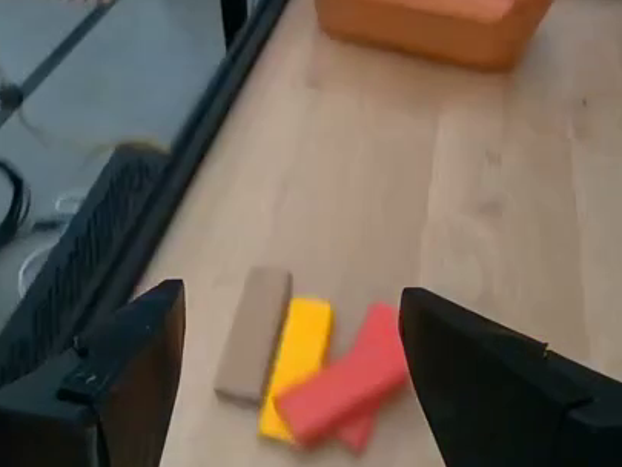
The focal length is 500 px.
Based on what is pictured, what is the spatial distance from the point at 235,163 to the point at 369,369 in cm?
18.2

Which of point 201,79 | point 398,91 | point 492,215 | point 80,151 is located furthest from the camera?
point 201,79

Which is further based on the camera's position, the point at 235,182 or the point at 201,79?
the point at 201,79

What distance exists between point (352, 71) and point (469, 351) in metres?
0.377

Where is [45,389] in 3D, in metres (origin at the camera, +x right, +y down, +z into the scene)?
(-0.033, 0.019, 0.059)

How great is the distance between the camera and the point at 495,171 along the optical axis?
0.362 meters

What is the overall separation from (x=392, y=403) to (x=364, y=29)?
0.314 m

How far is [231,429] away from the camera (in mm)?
247

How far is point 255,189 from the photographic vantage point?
0.341 m

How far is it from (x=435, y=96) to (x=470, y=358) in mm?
359

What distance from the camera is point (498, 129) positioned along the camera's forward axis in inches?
15.25

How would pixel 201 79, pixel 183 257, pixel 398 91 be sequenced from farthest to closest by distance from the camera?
pixel 201 79
pixel 398 91
pixel 183 257

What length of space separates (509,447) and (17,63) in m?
2.172

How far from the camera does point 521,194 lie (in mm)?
350

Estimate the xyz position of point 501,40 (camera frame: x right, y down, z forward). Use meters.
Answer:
(0.148, -0.152, 0.402)

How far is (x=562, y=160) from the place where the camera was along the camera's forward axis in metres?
0.371

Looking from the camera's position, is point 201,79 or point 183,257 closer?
point 183,257

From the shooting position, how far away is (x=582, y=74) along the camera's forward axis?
43.2cm

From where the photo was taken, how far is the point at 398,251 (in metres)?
0.317

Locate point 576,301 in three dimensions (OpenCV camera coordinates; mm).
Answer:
(151, 39, 302)

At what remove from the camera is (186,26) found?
6.433 feet

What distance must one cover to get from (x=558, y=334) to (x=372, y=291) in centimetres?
10.3
